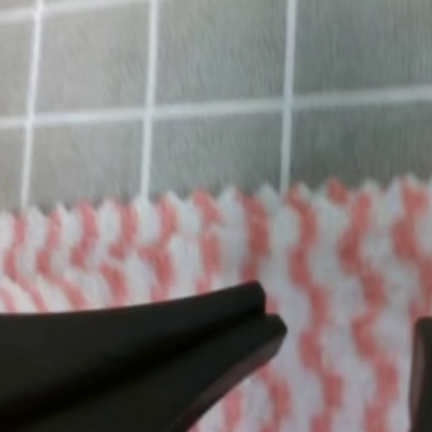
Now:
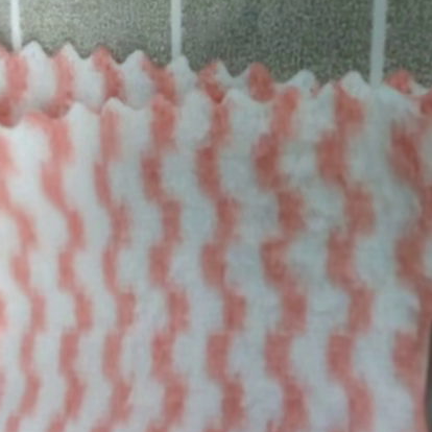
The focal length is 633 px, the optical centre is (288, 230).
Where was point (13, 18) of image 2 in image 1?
[146, 151]
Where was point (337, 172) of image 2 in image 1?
[421, 258]
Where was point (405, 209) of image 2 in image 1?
out of view
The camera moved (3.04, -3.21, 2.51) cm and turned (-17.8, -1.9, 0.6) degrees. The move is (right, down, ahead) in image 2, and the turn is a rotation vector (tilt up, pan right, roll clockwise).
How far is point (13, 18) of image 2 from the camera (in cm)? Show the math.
In image 1: (146, 151)
Lens distortion: small
Without the rotation = (146, 151) rotated by (17.8, 1.9, -0.6) degrees = (154, -61)
Shift in x = 154 - 13 = 141 px
Pixels from centre = 154 - 288 = -134 px
Depth = (focal length × move right - pixels from centre × move ahead) / shift = (633 × 3.04 - (-134) × 2.51) / 141 = (1924.32 - (-336.34)) / 141 = 2260.66 / 141 = 16.0 cm
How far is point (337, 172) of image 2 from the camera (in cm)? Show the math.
In image 1: (421, 258)
Lens distortion: small
Without the rotation = (421, 258) rotated by (17.8, 1.9, -0.6) degrees = (448, 55)
Shift in y = 55 - 172 = -117 px
Pixels from centre = 55 - 230 = -175 px
Depth = (focal length × move down - pixels from centre × move ahead) / shift = (633 × (-3.21) - (-175) × 2.51) / (-117) = (-2031.93 - (-439.25)) / (-117) = -1592.68 / (-117) = 13.6 cm
